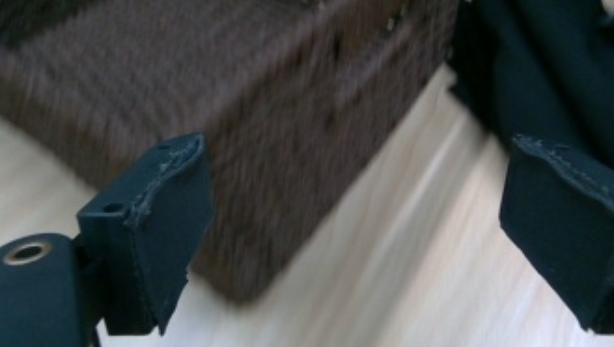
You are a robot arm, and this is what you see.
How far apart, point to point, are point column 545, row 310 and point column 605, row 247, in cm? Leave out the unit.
15.6

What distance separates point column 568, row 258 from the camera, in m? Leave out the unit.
0.080

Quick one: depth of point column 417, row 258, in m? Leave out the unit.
0.222

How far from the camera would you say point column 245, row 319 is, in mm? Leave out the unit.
210

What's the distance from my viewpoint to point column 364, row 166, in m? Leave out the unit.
0.262

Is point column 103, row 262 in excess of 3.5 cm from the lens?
yes

